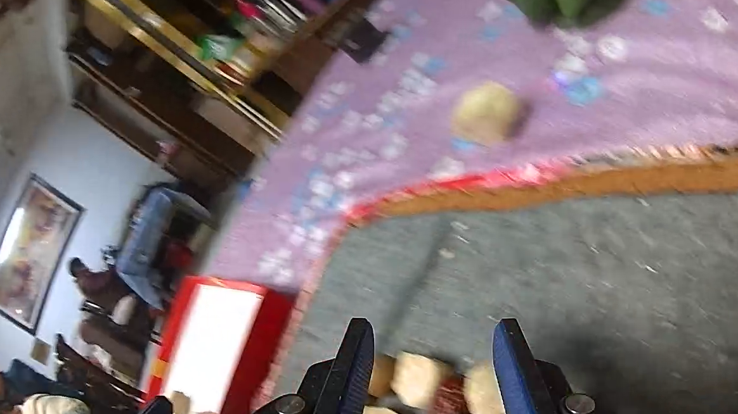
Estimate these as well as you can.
### Is the lone cream fruit at pixel 487,112's width bigger than 80 millimetres? True or false?
false

### The lone cream fruit at pixel 487,112 is how far from the camera? Reply in plain English.
The range from the camera to the lone cream fruit at pixel 487,112 is 231 millimetres.

### Report the depth value at the purple flowered cloth at pixel 709,68. Reply in plain English.
The depth of the purple flowered cloth at pixel 709,68 is 164 millimetres.

